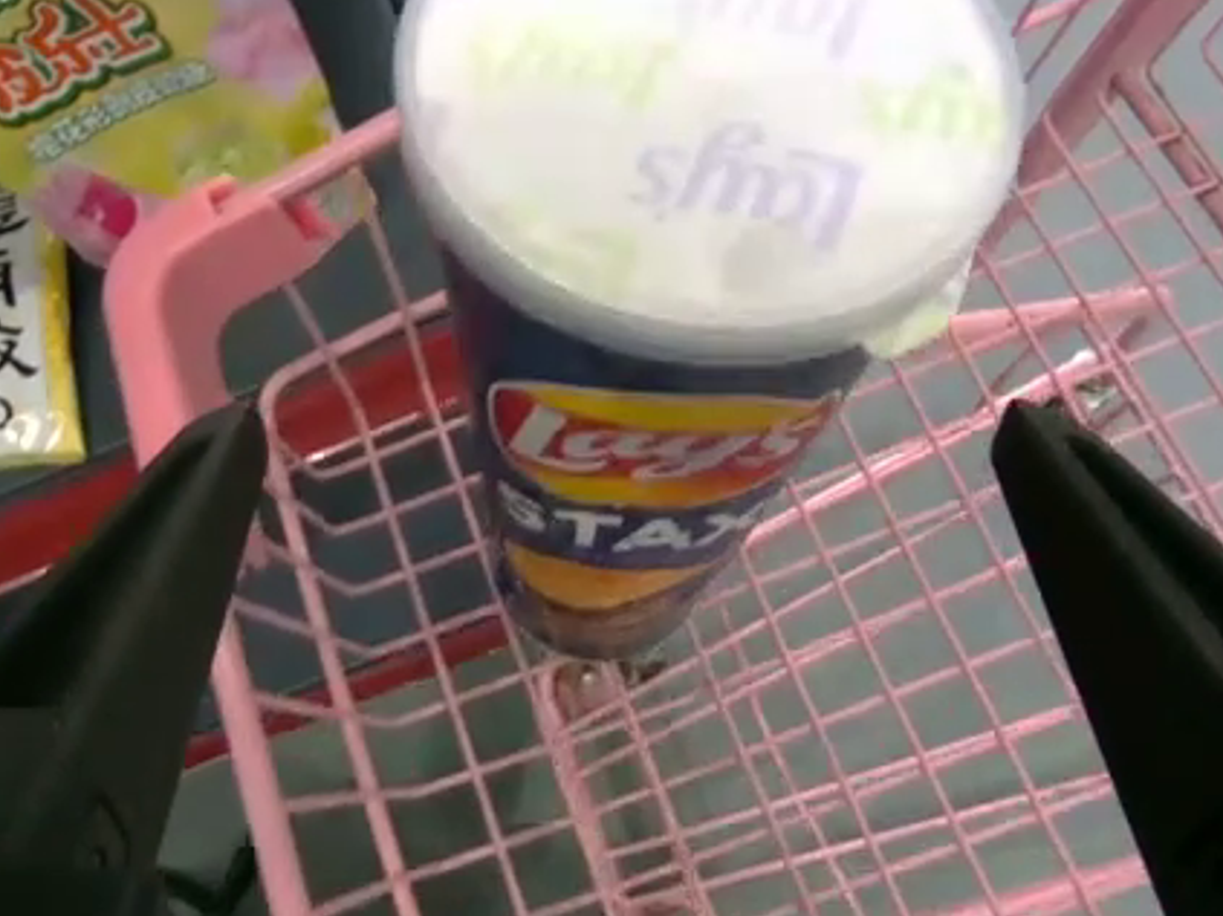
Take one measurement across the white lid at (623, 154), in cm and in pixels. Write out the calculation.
Actual size ≈ 5.9 cm
Edges: (406, 154), (1016, 154)
Apparent size = 1016 − 406 = 610 px
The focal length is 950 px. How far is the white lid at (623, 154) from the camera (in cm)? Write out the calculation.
Depth = focal length × actual size / apparent size = 950 × 5.9 / 610 = 9.2 cm
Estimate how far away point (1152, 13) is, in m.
0.337
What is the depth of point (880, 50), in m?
0.092
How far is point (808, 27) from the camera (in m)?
0.092
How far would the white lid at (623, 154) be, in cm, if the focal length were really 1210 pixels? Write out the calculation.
Depth = focal length × actual size / apparent size = 1210 × 5.9 / 610 = 11.7 cm
